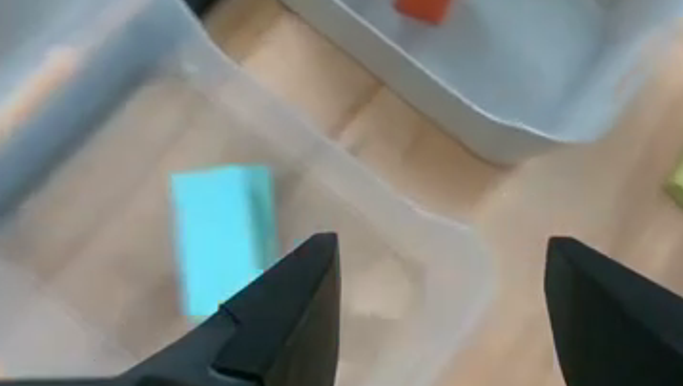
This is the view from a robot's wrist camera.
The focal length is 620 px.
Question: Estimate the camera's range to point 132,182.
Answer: About 12.2 in.

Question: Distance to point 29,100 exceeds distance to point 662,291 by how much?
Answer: About 7.1 in.

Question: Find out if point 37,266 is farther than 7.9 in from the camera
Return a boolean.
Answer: True

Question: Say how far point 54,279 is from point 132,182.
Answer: About 2.2 in.

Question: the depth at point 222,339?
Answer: About 2.8 in.

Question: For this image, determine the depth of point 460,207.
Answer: About 12.4 in.

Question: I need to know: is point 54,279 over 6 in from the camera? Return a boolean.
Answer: True

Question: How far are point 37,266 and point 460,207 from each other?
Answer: About 8.0 in.

